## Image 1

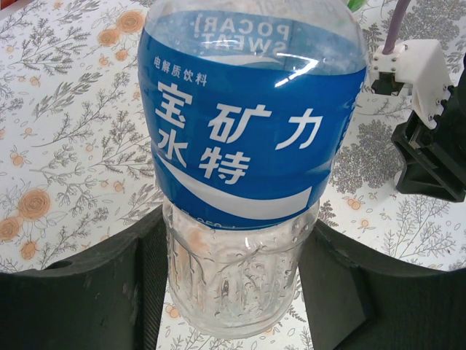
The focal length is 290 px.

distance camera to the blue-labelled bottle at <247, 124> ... 2.4 inches
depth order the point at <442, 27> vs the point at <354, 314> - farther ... the point at <442, 27>
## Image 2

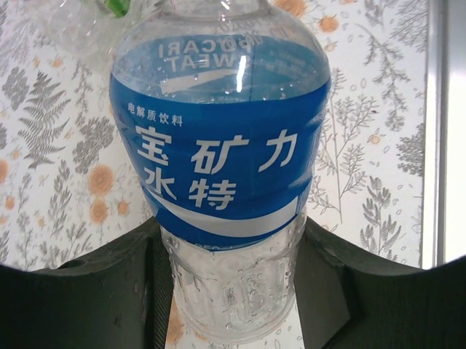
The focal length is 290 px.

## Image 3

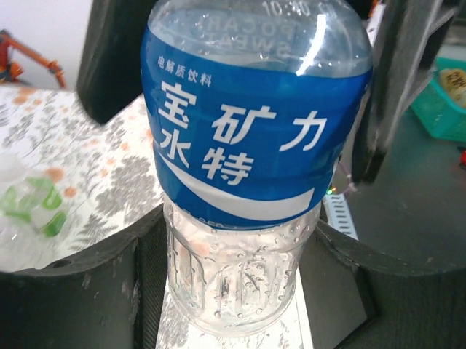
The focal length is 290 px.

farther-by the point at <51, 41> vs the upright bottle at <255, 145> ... 23.4 inches
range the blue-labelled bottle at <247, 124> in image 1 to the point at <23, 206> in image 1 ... 15.9 inches
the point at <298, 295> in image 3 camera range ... 17.0 inches
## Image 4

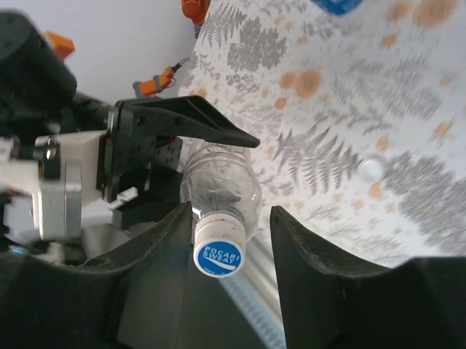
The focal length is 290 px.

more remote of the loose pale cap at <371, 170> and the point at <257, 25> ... the point at <257, 25>
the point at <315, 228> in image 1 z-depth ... 4.2 inches
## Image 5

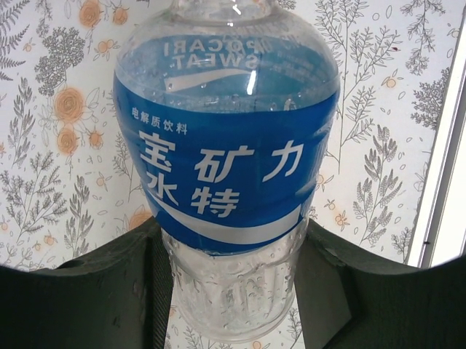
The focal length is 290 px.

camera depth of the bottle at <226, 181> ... 2.6 inches
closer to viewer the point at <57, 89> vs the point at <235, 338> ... the point at <235, 338>
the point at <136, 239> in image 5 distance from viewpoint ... 3.8 inches
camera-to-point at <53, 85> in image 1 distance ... 15.7 inches
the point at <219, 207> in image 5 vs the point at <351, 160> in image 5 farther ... the point at <351, 160> in image 5
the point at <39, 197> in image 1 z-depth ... 14.2 inches
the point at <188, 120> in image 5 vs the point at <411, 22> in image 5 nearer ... the point at <188, 120> in image 5
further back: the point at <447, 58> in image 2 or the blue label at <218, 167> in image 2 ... the point at <447, 58> in image 2
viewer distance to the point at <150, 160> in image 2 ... 2.7 inches
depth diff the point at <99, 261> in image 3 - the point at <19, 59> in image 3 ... -24.2 inches
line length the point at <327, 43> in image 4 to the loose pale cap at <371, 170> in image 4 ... 8.1 inches
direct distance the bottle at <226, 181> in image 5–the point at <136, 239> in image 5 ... 1.9 inches
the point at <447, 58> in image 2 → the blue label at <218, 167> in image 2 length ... 13.3 inches
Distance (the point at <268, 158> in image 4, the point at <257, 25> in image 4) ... 10.3 inches
